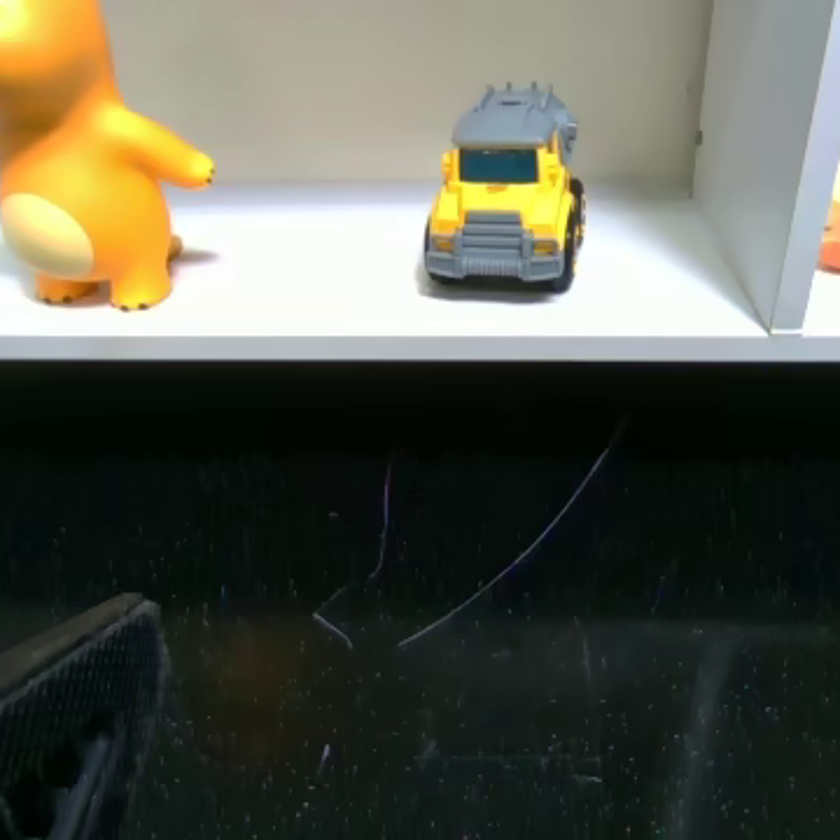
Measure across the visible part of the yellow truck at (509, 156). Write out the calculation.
Real span ≈ 7.8 cm
Edges: (502, 275), (514, 89)
Span in pixels = √((514 − 502)² + (275 − 89)²) = 186 px
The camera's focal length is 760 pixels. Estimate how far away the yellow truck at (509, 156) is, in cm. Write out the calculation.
Distance from the camera = focal length × real span ÷ span in pixels = 760 × 7.8 ÷ 186 = 31.9 cm
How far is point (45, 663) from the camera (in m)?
0.085
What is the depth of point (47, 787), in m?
0.086
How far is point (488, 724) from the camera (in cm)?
26.3
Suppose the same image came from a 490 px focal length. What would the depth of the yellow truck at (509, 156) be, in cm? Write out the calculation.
Distance from the camera = focal length × real span ÷ span in pixels = 490 × 7.8 ÷ 186 = 20.5 cm
